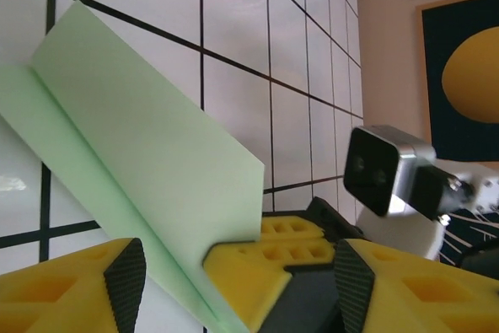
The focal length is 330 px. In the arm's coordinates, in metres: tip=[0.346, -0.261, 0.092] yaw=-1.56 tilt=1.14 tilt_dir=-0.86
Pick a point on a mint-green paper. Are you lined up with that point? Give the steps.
Mint-green paper: at (166, 172)
Going straight down, the gripper lands at: (67, 232)
Gap right in the image ~ 0.022 m
Gap up in the image ~ 0.026 m
Image right, in the arm's axes = (cos(yaw), sin(yaw)) = (cos(-1.56), sin(-1.56)) = (0.011, -1.000)
Image up, in the arm's axes = (-sin(yaw), cos(yaw)) = (1.000, 0.011)
Move = gap right * image right + gap up * image up = 0.022 * (0.011, -1.000) + 0.026 * (1.000, 0.011) = (0.026, -0.022) m
Target = tip + move = (0.346, -0.261) + (0.026, -0.022) = (0.372, -0.283) m
Distance to move = sqrt(0.026**2 + (-0.022)**2) = 0.034 m
Lined up (within 0.02 m)? 0.034 >= 0.02, so no
